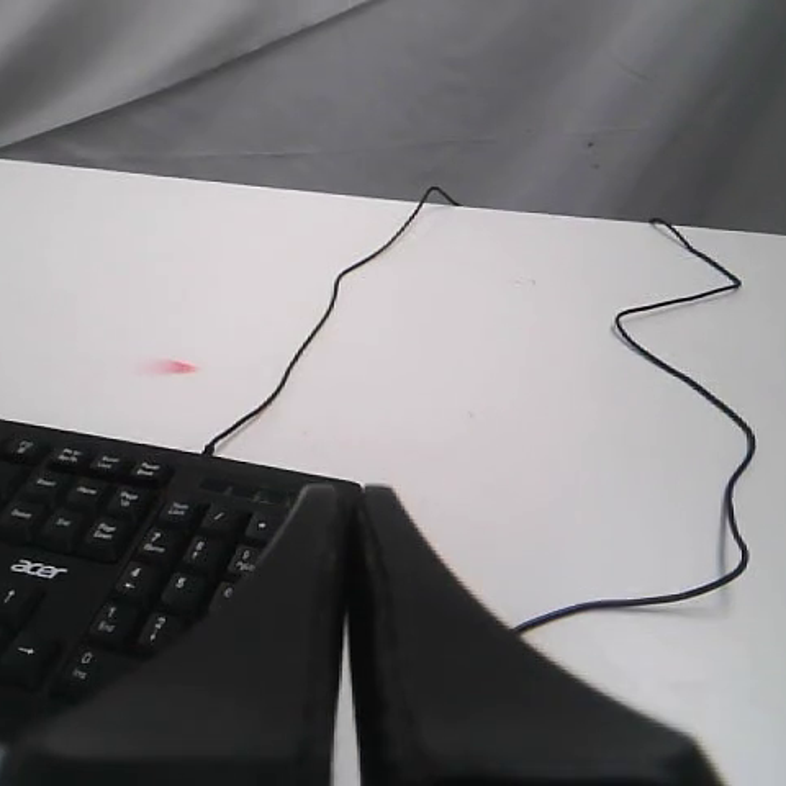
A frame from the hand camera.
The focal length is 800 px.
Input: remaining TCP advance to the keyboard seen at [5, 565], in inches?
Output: 6.7 in
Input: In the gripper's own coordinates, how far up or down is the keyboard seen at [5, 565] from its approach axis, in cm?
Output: down 11.3 cm
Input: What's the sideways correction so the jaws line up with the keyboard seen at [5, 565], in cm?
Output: left 13.0 cm
